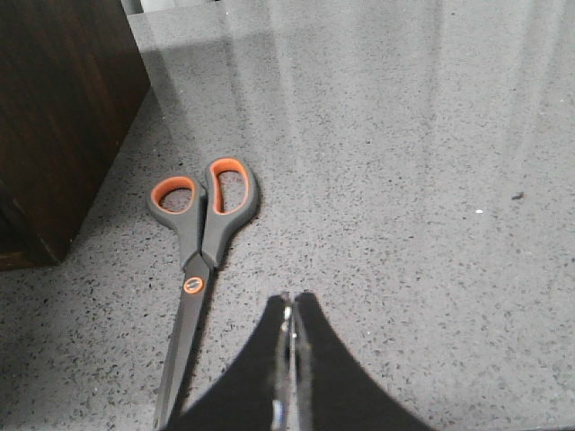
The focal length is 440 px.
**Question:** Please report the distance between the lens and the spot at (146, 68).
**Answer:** About 512mm

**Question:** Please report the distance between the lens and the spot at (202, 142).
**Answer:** About 376mm

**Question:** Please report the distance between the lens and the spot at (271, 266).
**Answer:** About 261mm

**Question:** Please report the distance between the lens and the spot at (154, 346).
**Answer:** About 231mm

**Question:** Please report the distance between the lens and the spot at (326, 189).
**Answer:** About 307mm

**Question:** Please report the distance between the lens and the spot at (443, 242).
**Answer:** About 256mm

